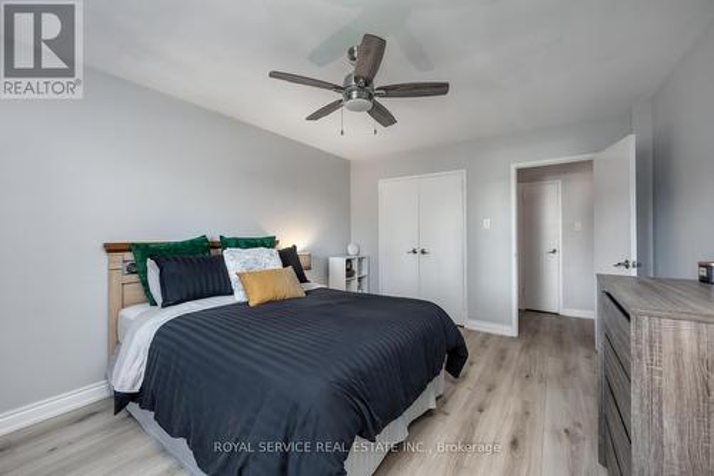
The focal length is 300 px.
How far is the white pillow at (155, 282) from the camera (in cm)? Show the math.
Edge pixels: (153, 259), (157, 306)
True size ~ 33.3 cm
Size in the image = sqrt((157 - 153)**2 + (306 - 259)**2) = 47 px
Distance from the camera = focal length * true size / size in the image = 300 * 33.3 / 47 = 212.6 cm
